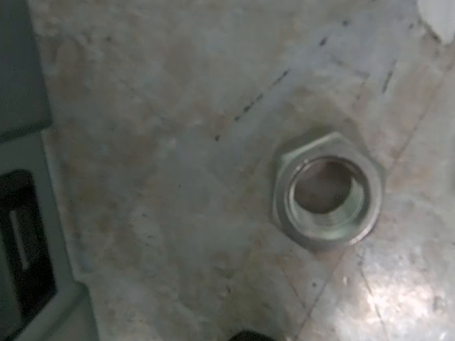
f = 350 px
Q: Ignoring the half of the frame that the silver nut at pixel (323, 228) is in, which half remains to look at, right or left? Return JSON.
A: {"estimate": "left"}
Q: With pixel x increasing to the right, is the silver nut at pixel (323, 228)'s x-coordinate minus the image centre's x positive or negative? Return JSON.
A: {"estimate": "positive"}
